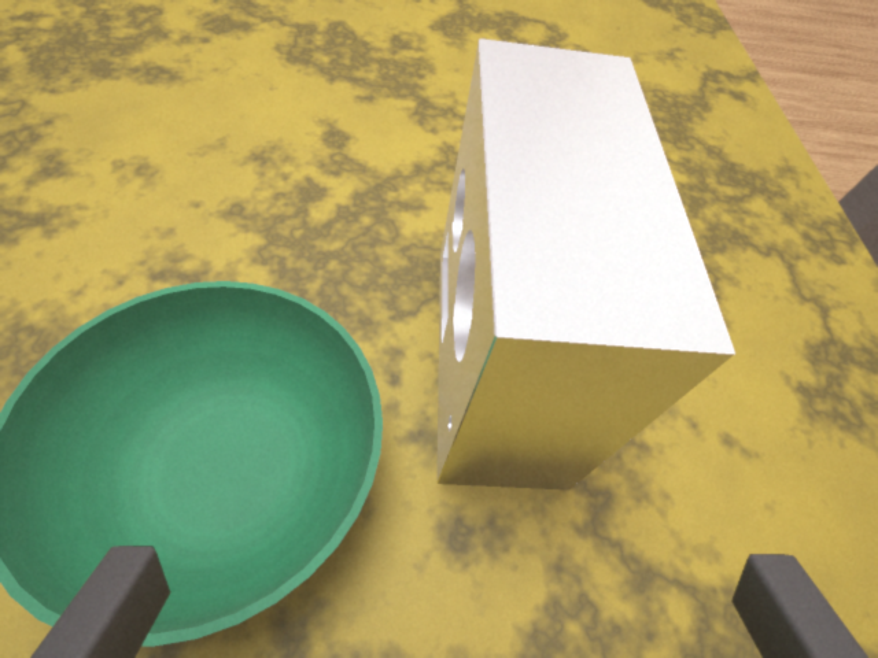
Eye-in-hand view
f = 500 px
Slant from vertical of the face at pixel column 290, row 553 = 39 deg
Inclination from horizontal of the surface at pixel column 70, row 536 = 58 deg
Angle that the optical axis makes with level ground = 56 deg
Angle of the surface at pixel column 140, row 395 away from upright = 42 deg
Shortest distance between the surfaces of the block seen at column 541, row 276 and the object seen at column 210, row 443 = 2.5cm
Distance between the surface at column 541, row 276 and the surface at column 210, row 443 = 16.4cm
